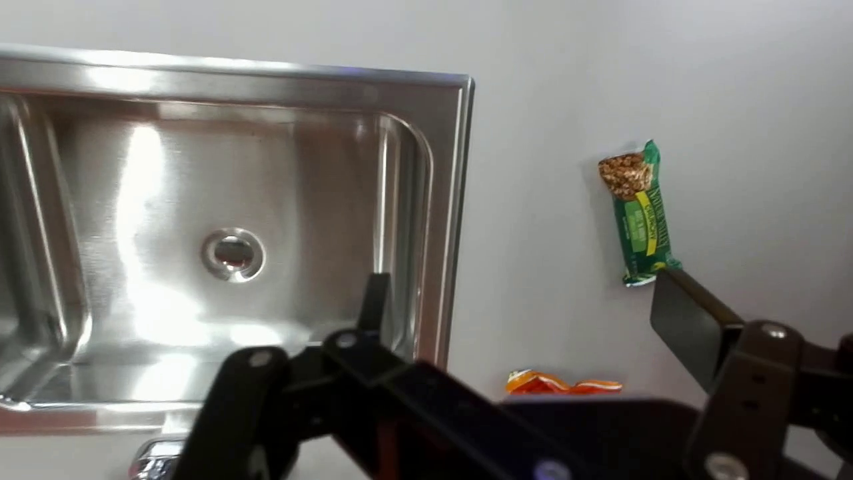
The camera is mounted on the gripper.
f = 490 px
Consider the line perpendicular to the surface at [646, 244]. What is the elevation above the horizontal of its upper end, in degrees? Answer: 82
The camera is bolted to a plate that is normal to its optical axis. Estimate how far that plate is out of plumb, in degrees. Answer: 69
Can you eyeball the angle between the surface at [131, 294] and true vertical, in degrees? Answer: 84
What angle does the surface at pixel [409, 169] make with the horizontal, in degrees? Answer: 70
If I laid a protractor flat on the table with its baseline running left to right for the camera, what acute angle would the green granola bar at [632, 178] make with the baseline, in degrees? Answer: 70
